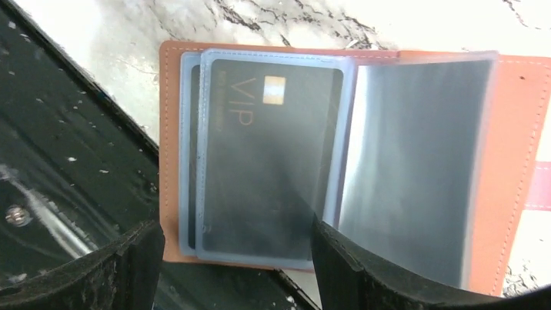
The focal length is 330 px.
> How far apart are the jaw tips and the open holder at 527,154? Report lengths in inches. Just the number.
5
